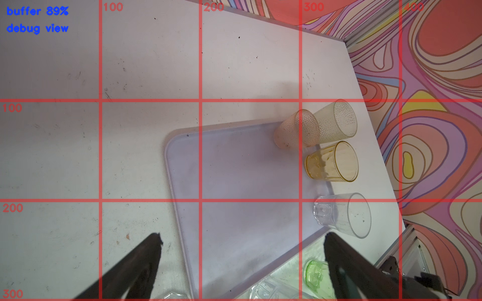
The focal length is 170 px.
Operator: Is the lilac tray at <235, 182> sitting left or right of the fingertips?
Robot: Left.
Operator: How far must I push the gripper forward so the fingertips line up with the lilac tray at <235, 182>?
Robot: 204 mm.
